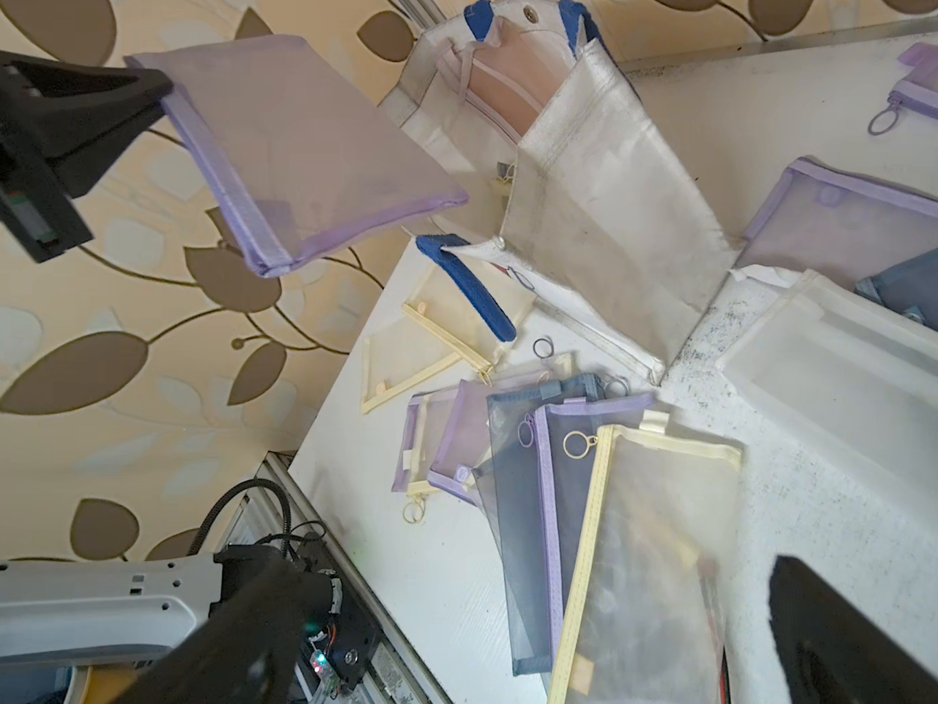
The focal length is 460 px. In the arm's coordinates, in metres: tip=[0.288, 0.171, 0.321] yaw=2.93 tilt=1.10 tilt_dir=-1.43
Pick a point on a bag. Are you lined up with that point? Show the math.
Bag: pixel (513, 91)
Going straight down, the gripper lands at: (780, 610)
Error right in the image ≈ -0.104 m
Error up in the image ≈ 0.390 m
Image right, in the arm's axes = (cos(yaw), sin(yaw)) = (cos(2.93), sin(2.93)) = (-0.978, 0.210)
Image up, in the arm's axes = (-sin(yaw), cos(yaw)) = (-0.210, -0.978)
Move = error right × image right + error up × image up = -0.104 × (-0.978, 0.210) + 0.390 × (-0.210, -0.978) = (0.020, -0.403) m
Goal = tip + move = (0.288, 0.171) + (0.020, -0.403) = (0.308, -0.232) m
Distance to move = √(0.020² + (-0.403)²) = 0.403 m
Lined up (within 0.02 m)? 0.403 ≥ 0.02, so no
